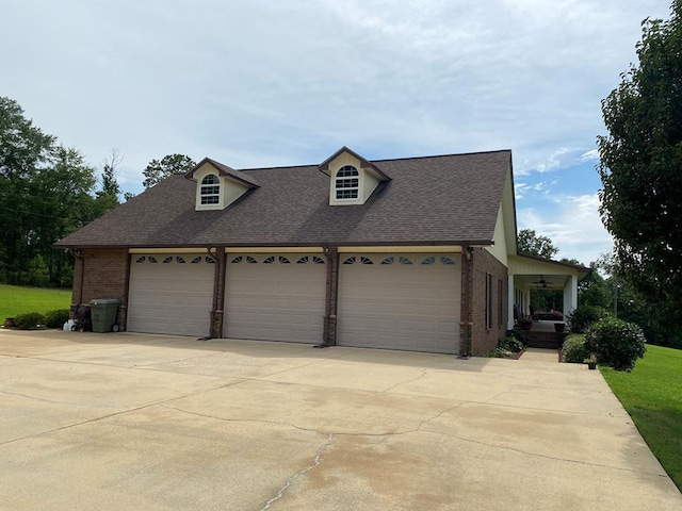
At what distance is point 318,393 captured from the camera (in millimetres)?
8117

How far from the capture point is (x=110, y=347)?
13.5 meters

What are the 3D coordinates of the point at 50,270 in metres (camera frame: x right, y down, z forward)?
(-29.37, 1.56, 50.50)

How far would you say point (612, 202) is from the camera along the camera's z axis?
8047 mm

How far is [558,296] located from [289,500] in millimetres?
67627

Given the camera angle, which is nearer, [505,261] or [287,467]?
[287,467]

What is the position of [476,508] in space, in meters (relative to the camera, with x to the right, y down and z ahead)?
(1.05, 1.96, 3.87)

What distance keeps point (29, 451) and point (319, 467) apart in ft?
9.38

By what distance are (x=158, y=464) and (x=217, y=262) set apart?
12350mm

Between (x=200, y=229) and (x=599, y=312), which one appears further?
(x=599, y=312)

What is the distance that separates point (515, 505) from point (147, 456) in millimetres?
3387

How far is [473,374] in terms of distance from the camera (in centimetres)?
1070

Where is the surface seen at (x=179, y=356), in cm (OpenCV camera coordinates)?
(-395, 247, 1223)

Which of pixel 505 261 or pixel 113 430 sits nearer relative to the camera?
pixel 113 430

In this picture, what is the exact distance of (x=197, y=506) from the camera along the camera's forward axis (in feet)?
12.4

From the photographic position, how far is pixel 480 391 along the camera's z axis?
8766mm

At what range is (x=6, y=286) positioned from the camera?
40.4 meters

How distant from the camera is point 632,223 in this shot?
771 cm

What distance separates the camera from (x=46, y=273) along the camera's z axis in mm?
48250

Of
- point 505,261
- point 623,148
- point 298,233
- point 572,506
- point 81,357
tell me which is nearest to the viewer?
point 572,506

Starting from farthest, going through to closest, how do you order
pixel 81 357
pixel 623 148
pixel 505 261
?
pixel 505 261
pixel 81 357
pixel 623 148

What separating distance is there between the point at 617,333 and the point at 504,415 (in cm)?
847

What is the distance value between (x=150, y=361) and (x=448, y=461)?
27.1ft
